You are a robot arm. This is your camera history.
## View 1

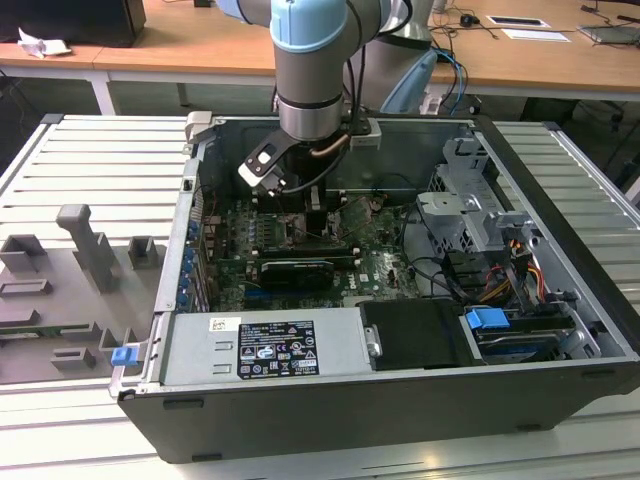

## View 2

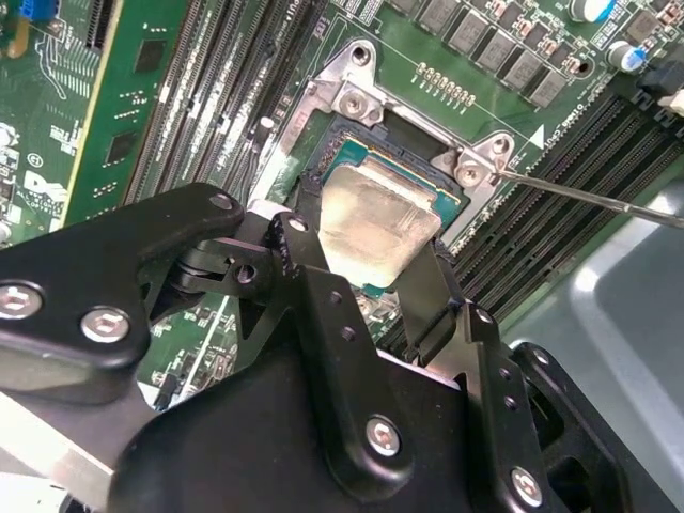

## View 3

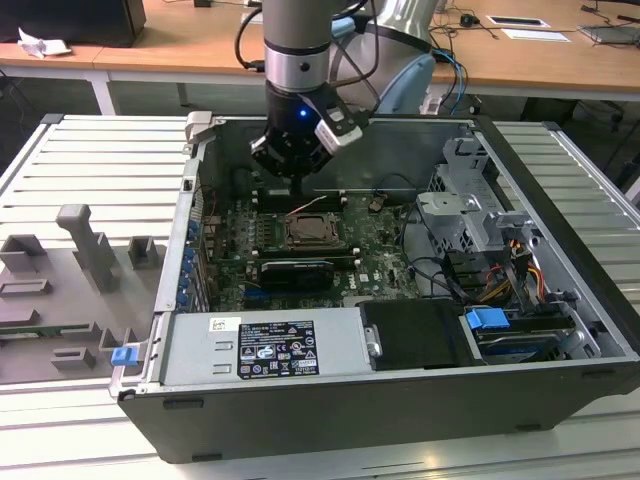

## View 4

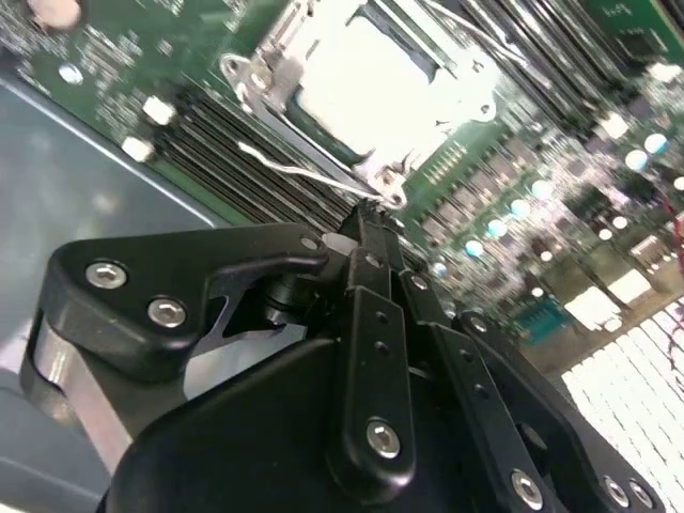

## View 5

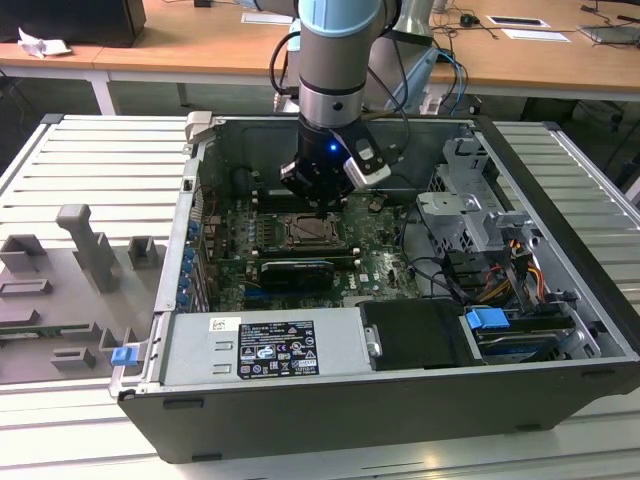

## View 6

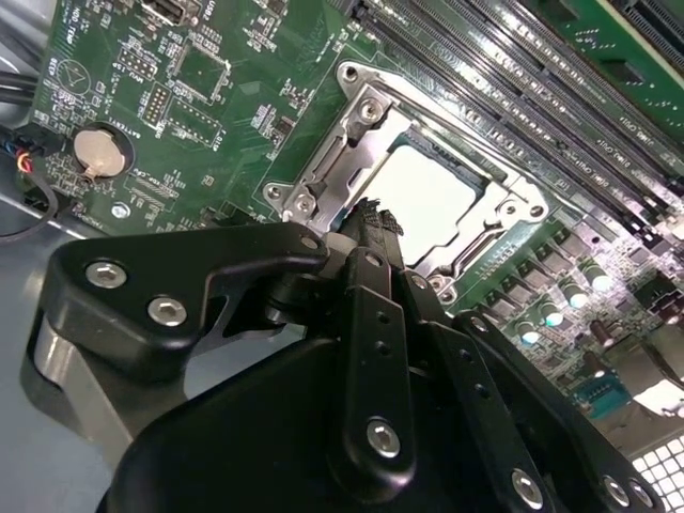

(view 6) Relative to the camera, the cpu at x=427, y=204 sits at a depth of 16.8 cm.
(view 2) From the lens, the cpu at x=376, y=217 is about 14.5 cm away.
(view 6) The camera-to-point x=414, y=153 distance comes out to 15.7 cm.
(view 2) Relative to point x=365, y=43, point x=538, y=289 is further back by 5.2 cm.
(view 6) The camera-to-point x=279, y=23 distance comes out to 14.3 cm.
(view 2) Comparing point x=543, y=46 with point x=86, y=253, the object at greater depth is point x=543, y=46.
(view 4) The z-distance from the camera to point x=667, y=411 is 16.7 cm.
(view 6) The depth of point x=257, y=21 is 14.3 cm.
